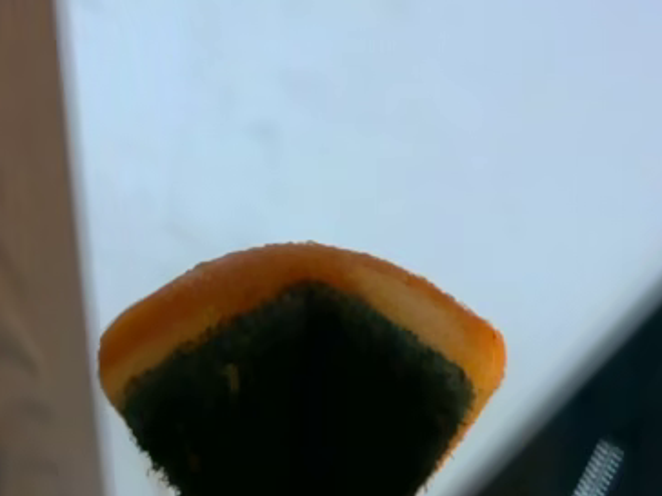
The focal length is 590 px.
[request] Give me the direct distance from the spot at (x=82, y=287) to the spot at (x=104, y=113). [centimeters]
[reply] about 19.0 cm
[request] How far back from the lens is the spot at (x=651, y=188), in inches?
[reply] about 10.7 in
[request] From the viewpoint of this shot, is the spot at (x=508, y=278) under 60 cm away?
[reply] yes
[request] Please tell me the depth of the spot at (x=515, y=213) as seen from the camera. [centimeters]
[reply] about 30.4 cm
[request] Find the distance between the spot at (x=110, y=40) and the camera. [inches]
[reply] about 13.1 in
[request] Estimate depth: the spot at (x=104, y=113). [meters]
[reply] about 0.368 m
